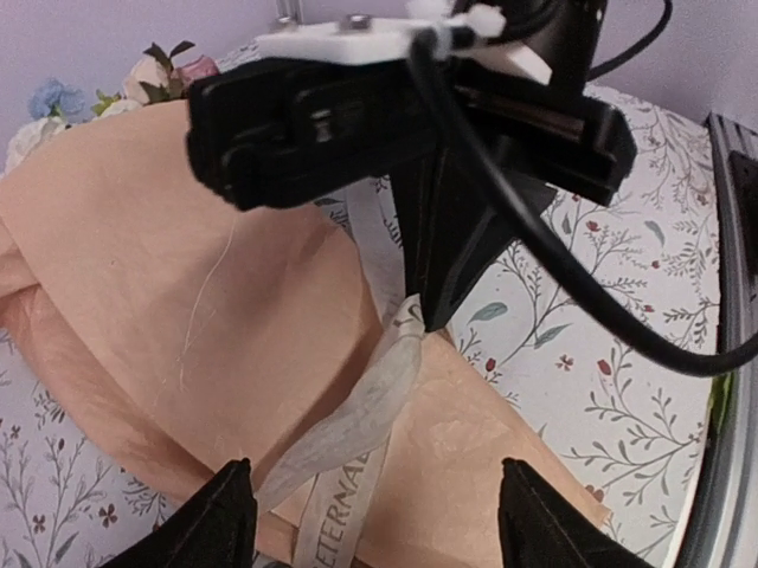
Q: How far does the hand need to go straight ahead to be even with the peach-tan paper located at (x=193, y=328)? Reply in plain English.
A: Along the gripper's pointing direction, the peach-tan paper located at (x=193, y=328) lies ahead of the fingertips by 8.7 centimetres.
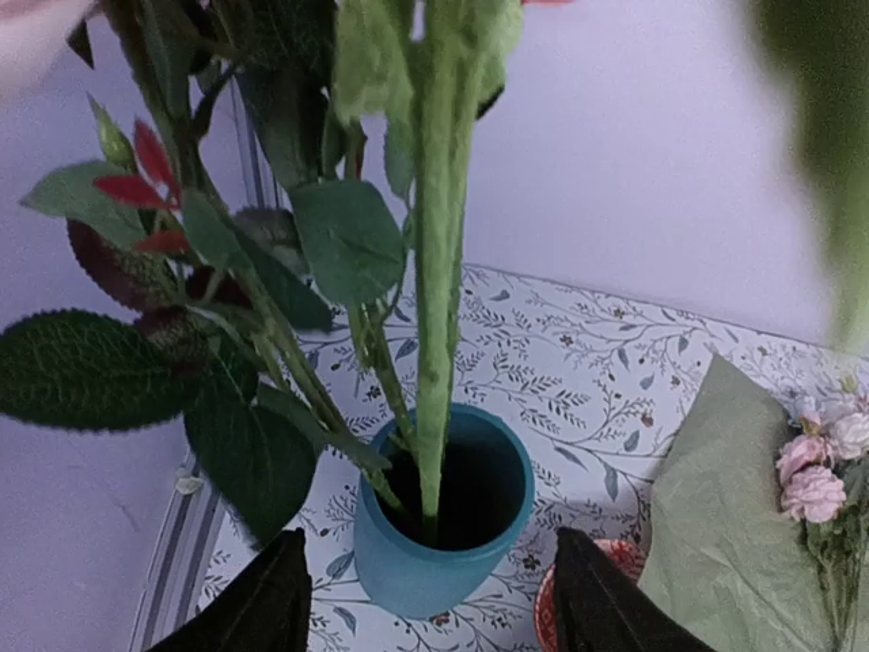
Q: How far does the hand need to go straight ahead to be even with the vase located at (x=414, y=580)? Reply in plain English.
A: Along the gripper's pointing direction, the vase located at (x=414, y=580) lies ahead of the fingertips by 5.7 centimetres.
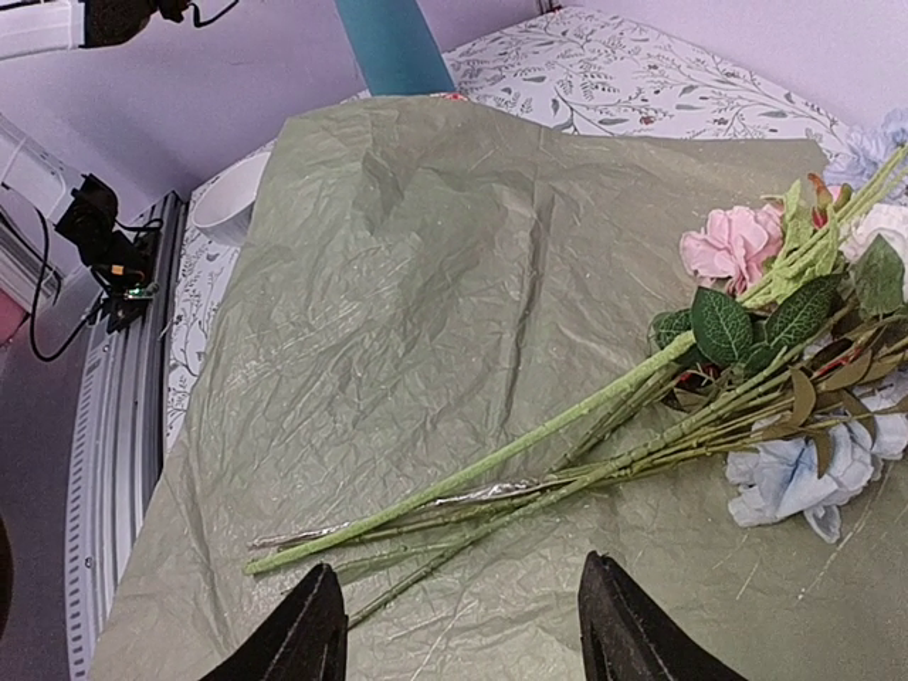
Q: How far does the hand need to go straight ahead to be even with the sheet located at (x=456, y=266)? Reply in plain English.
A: Along the gripper's pointing direction, the sheet located at (x=456, y=266) lies ahead of the fingertips by 26.5 centimetres.
